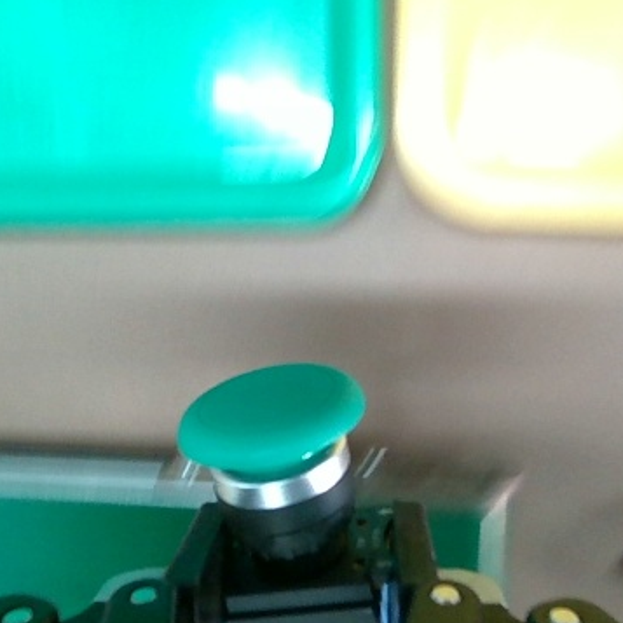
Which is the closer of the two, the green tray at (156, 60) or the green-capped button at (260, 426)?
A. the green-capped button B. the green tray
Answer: A.
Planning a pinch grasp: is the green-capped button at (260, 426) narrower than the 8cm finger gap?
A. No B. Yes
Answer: B.
